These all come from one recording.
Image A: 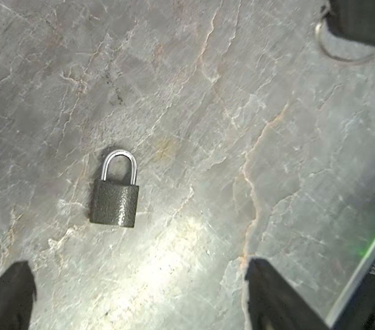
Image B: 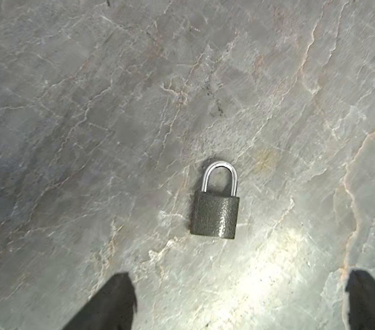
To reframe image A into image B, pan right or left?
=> Left
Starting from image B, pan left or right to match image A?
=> Right
